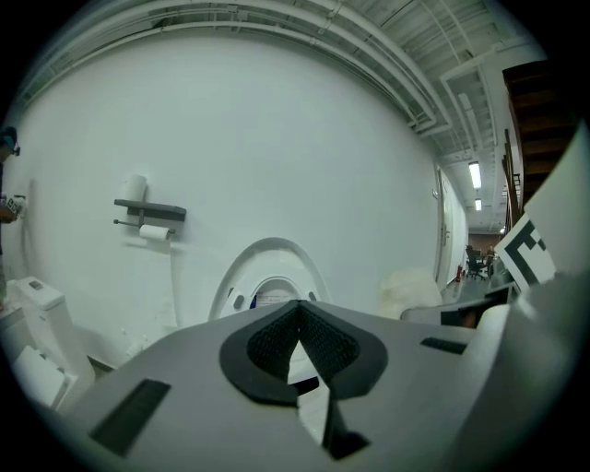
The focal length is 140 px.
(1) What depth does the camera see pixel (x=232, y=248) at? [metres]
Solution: 0.529 m
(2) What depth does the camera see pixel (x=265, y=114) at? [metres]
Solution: 0.558 m
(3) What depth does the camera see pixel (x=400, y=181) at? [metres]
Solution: 0.985 m
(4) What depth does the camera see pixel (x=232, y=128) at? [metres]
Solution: 0.506 m
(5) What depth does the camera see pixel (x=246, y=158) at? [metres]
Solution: 0.538 m
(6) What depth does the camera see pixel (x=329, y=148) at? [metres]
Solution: 0.699 m
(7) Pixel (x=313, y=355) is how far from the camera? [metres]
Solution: 0.084 m
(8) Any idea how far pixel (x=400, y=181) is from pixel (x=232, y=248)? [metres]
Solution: 1.349 m
